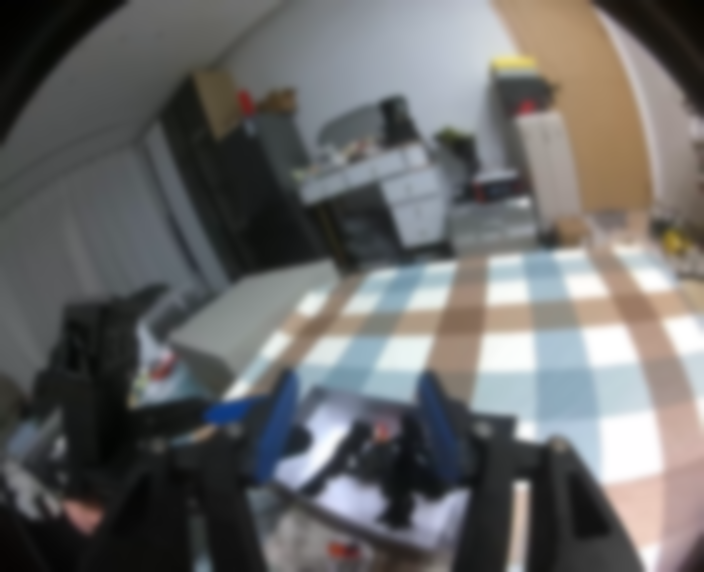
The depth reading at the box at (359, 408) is 22.4 cm.
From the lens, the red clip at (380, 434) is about 20.9 cm away.
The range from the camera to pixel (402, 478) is 15.9 cm.
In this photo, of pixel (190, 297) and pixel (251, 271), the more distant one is pixel (251, 271).
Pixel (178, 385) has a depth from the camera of 70.4 cm.
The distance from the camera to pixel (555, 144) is 93.3 cm.
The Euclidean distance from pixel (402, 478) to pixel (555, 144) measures 156.1 cm.
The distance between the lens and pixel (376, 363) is 33.6 cm.
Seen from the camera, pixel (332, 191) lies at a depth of 166.9 cm.
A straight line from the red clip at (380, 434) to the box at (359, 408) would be 2.9 cm long.
